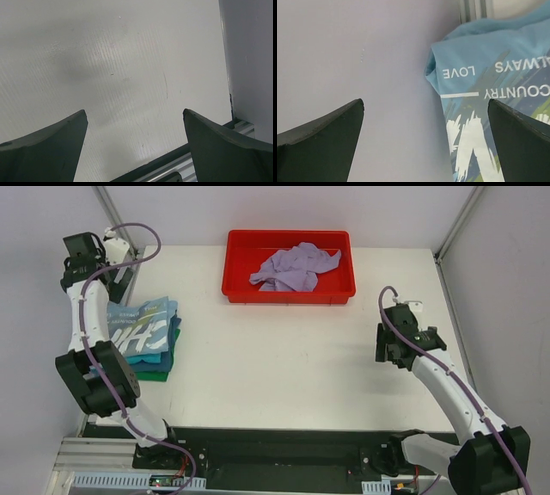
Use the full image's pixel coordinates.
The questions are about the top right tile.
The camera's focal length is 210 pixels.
What's the approach-axis offset to the light blue shirt at (x=511, y=87) from the fingertips, in millimetres? Number only. -> 66
How far is the light blue shirt at (x=511, y=87) laterally from where the fingertips are, in millimetres? Number only. Use signs: + is right. -> 99
